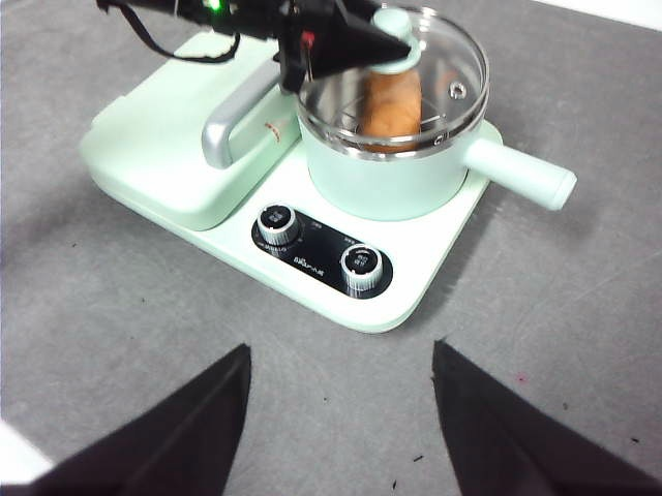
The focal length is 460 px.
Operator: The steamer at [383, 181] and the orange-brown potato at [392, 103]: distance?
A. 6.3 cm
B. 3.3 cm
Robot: A.
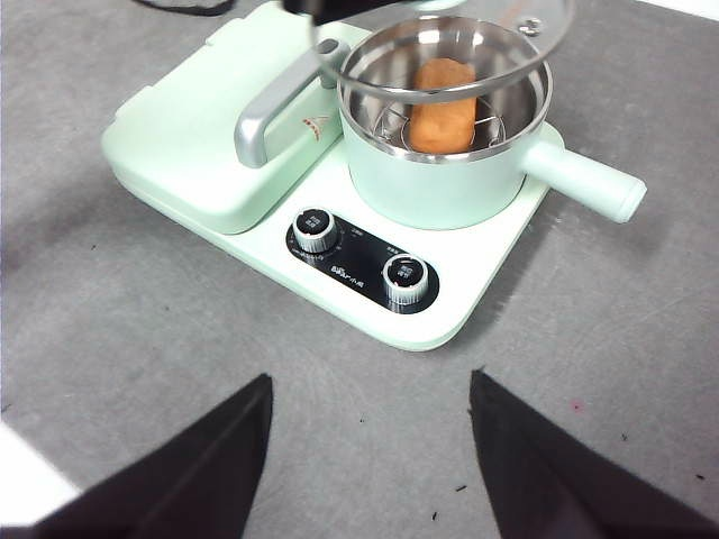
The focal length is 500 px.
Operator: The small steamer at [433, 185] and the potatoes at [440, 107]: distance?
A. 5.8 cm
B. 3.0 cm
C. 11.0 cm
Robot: A.
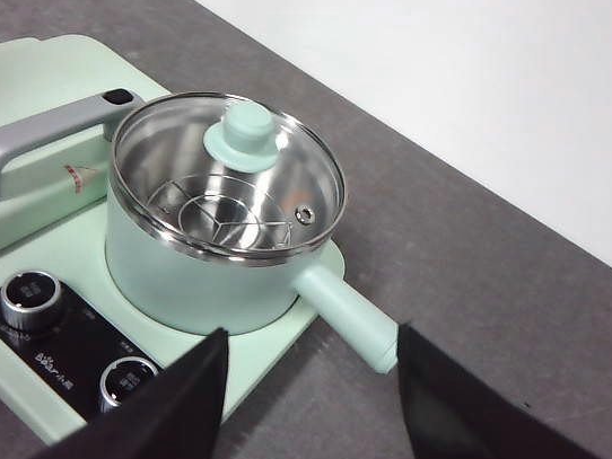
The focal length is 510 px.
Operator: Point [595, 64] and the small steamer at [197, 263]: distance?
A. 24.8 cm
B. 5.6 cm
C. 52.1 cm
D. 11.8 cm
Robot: C.
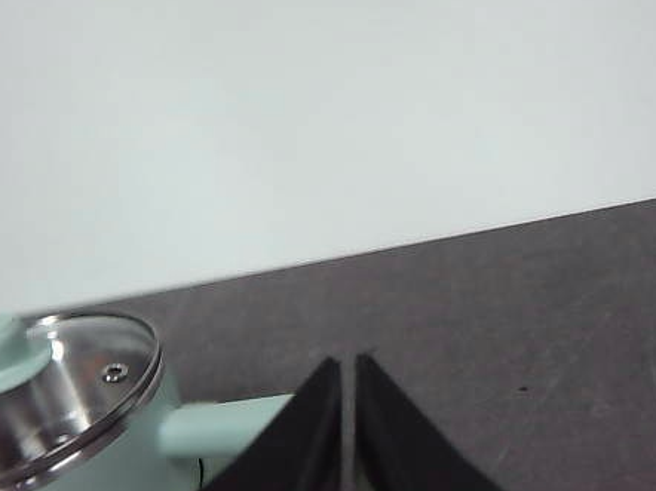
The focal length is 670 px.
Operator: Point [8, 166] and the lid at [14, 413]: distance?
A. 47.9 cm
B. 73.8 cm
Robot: A.
